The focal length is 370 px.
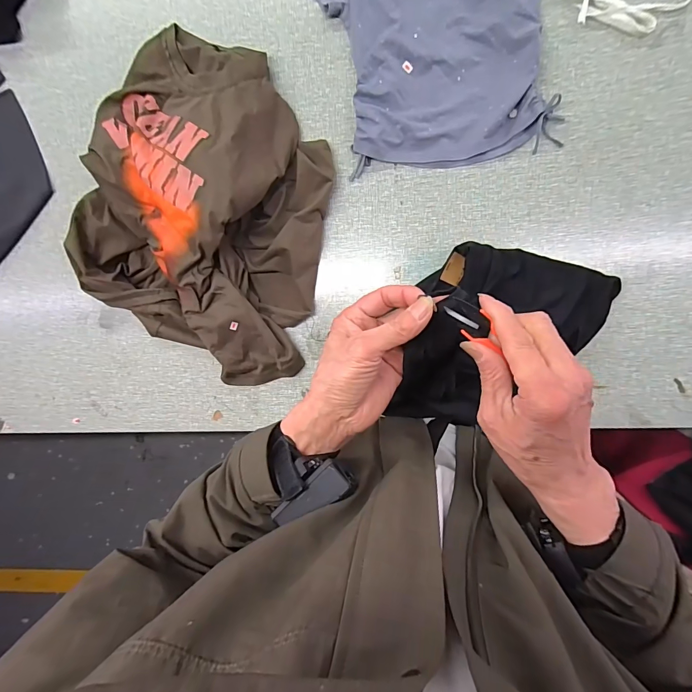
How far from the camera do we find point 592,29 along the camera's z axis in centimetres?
51.5

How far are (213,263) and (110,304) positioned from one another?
209 millimetres

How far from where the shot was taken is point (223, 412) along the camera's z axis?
631 millimetres

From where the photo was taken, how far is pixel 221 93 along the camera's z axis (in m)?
0.535

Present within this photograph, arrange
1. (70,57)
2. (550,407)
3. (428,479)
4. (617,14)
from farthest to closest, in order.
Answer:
(70,57) > (617,14) > (428,479) > (550,407)

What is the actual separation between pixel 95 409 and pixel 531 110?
83.5 cm

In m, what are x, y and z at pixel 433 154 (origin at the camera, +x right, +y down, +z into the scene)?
(0.130, -0.284, 0.555)

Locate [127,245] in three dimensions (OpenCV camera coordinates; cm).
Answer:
(-35.3, -16.2, 60.2)

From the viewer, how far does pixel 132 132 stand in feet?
1.765

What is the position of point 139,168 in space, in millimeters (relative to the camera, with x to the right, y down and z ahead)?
(-291, -250, 528)

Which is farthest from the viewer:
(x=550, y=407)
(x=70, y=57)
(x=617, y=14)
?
(x=70, y=57)

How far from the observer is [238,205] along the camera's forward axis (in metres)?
0.528

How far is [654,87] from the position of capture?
0.512 m

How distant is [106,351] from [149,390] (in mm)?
102

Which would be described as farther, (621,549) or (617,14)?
(617,14)

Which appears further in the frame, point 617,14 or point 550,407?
point 617,14

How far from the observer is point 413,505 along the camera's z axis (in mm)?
269

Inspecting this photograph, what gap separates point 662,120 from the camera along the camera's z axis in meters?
0.513

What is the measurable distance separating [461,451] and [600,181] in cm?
43.8

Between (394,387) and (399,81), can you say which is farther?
(399,81)

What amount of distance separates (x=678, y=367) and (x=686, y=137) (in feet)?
1.038

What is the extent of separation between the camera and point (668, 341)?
20.95 inches

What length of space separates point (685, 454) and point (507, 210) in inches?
17.58
